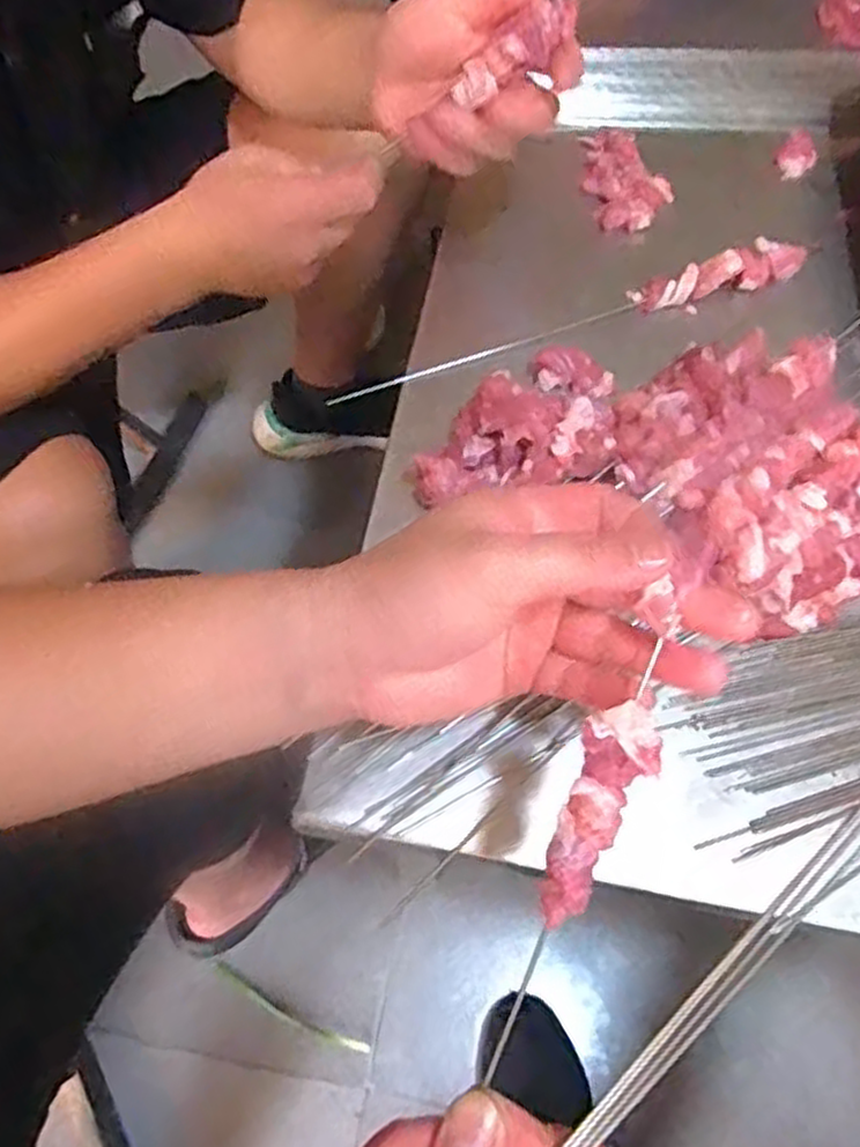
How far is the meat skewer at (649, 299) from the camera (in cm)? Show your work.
Edges: (332, 404), (807, 247)
Physical span ≈ 29.8 cm
Apparent span = √((807 - 332)² + (404 - 247)²) = 500 px
Focal length ≈ 800 px
Distance = focal length × physical span / apparent span = 800 × 29.8 / 500 = 47.7 cm
